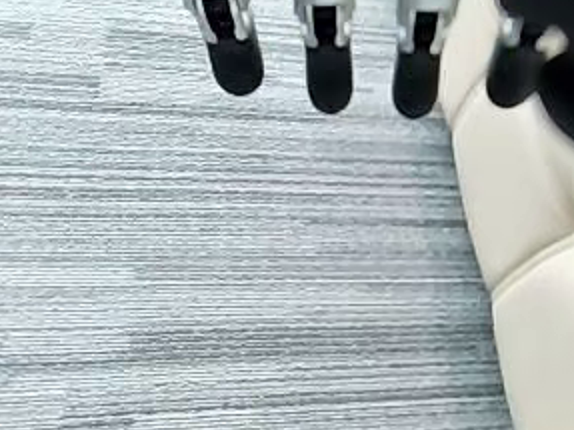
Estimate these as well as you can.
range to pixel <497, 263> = 54.9 centimeters
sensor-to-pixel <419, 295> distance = 61.9 centimeters
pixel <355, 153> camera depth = 69.4 centimeters
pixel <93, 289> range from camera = 59.2 centimeters
